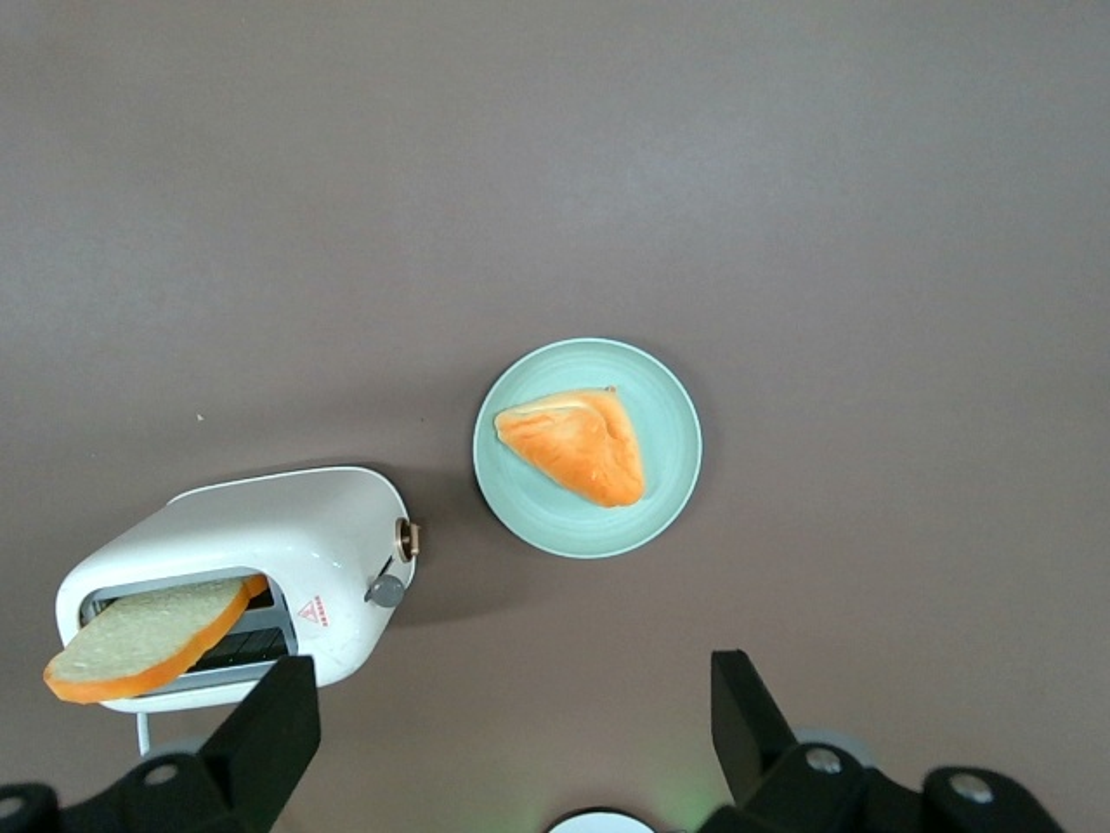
Seen in the photo, is the plate seen at (548, 516) positioned left or right of the toaster seen at (330, 537)? Right.
width of the plate seen at (548, 516) less than 400 mm? Write 1 for yes and 0 for no. 1
